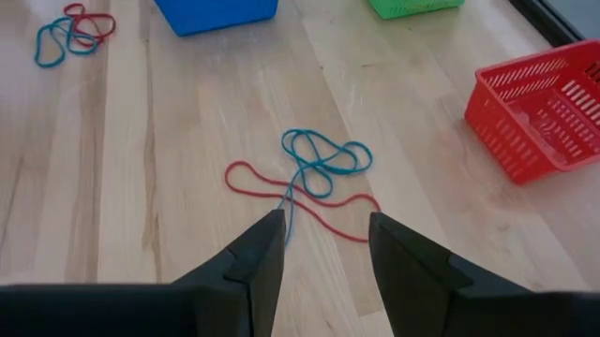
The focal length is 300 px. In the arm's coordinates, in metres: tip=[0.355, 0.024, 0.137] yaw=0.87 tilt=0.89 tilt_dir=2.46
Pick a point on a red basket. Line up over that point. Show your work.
Red basket: pixel (532, 116)
Going straight down, the gripper lands at: (319, 288)
Error right in the image ≈ 0.233 m
Error up in the image ≈ 0.175 m
Image right, in the arm's axes = (cos(yaw), sin(yaw)) = (cos(0.87), sin(0.87)) = (0.645, 0.764)
Image up, in the arm's axes = (-sin(yaw), cos(yaw)) = (-0.764, 0.645)
Move = error right × image right + error up × image up = 0.233 × (0.645, 0.764) + 0.175 × (-0.764, 0.645) = (0.017, 0.291) m
Target = tip + move = (0.355, 0.024) + (0.017, 0.291) = (0.372, 0.315) m
Distance to move = √(0.017² + 0.291²) = 0.291 m
Already lined up (within 0.02 m)? 0.291 ≥ 0.02, so no
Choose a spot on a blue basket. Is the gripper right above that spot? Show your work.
Blue basket: pixel (194, 15)
Going straight down, the gripper lands at: (319, 288)
Error right in the image ≈ -0.138 m
Error up in the image ≈ 0.286 m
Image right, in the arm's axes = (cos(yaw), sin(yaw)) = (cos(0.87), sin(0.87)) = (0.645, 0.764)
Image up, in the arm's axes = (-sin(yaw), cos(yaw)) = (-0.764, 0.645)
Move = error right × image right + error up × image up = -0.138 × (0.645, 0.764) + 0.286 × (-0.764, 0.645) = (-0.308, 0.079) m
Target = tip + move = (0.355, 0.024) + (-0.308, 0.079) = (0.047, 0.103) m
Distance to move = √((-0.308)² + 0.079²) = 0.318 m
Lined up (within 0.02 m)? 0.318 ≥ 0.02, so no
